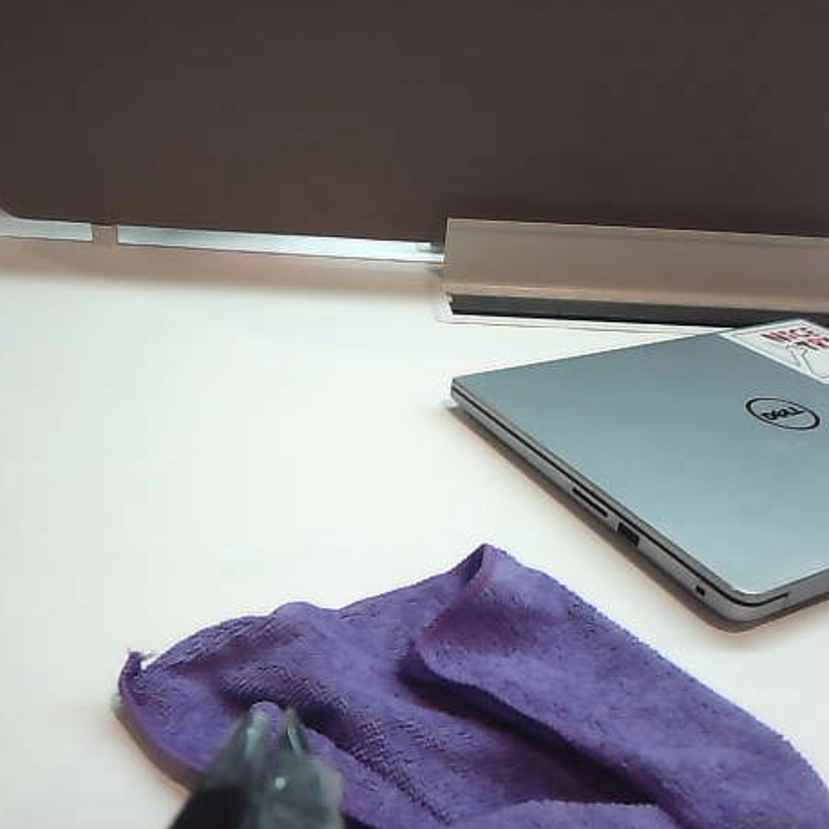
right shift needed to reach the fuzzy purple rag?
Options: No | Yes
Yes
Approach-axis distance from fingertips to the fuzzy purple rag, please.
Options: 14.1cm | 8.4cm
14.1cm
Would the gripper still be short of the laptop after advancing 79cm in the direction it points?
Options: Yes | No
No
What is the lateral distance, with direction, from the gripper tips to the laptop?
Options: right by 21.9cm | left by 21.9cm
right by 21.9cm
